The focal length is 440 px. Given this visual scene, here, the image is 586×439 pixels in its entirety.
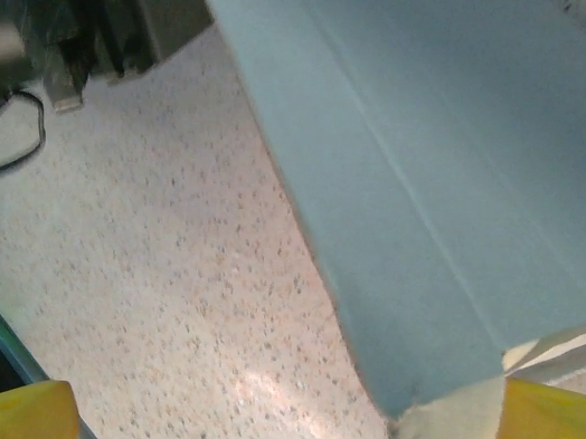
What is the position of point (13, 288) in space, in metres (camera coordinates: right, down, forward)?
(-0.261, 0.065, 0.392)

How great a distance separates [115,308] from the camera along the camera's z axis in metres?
0.32

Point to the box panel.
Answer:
(427,158)

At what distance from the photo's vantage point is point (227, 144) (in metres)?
0.30

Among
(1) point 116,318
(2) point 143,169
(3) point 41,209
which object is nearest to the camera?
(1) point 116,318

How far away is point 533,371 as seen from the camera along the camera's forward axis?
19.1cm

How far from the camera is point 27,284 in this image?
1.260 ft

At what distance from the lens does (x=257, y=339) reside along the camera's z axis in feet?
0.85

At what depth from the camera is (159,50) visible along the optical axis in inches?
6.71

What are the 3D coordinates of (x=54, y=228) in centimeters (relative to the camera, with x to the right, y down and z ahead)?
(-21.5, 0.8, 38.2)

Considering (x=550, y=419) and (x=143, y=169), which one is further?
(x=143, y=169)

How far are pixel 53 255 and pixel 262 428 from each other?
9.83 inches

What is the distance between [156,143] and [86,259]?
0.368ft

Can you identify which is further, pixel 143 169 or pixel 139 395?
pixel 143 169

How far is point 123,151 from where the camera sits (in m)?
0.36

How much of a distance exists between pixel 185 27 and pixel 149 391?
23.4 cm

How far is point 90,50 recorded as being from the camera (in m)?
0.16
